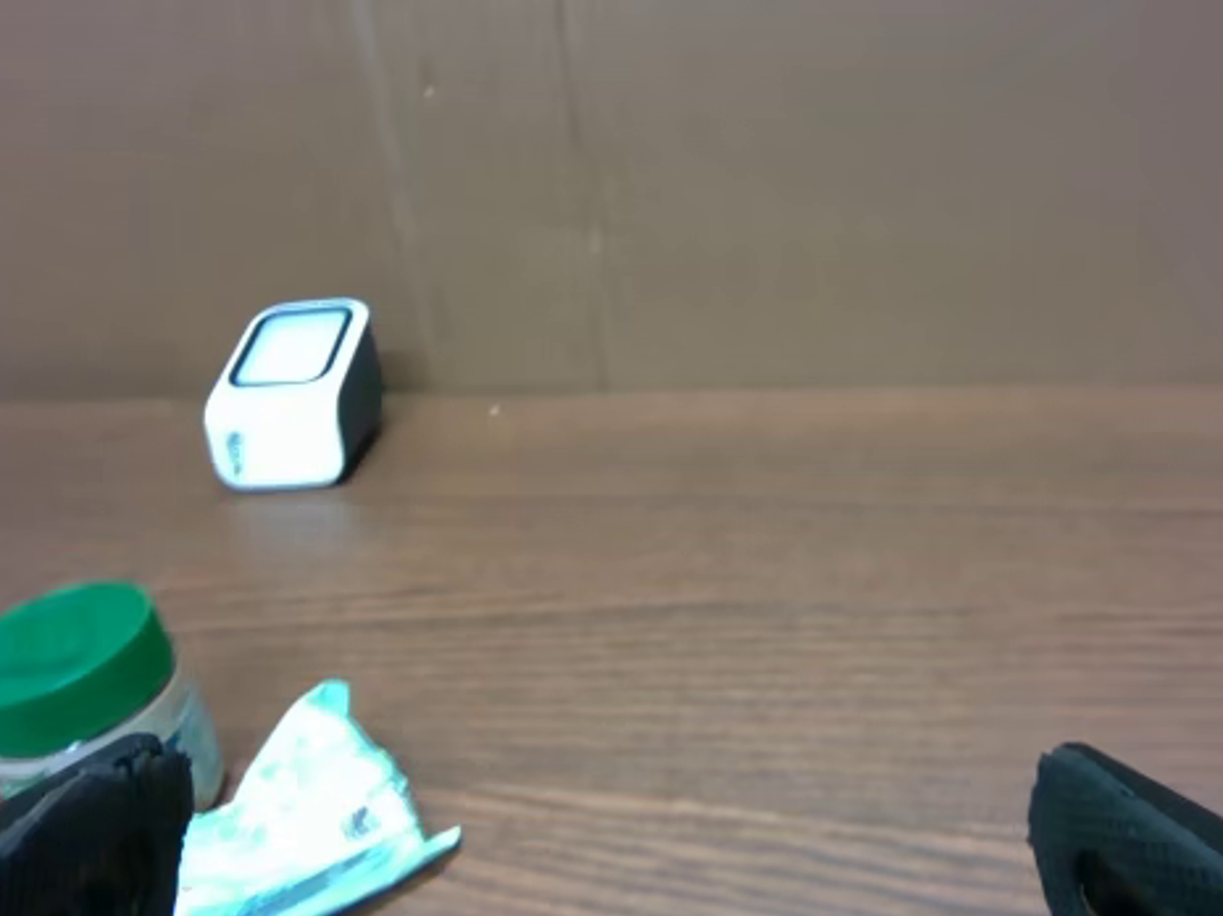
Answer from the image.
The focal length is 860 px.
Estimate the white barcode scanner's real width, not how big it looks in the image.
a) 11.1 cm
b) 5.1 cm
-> a
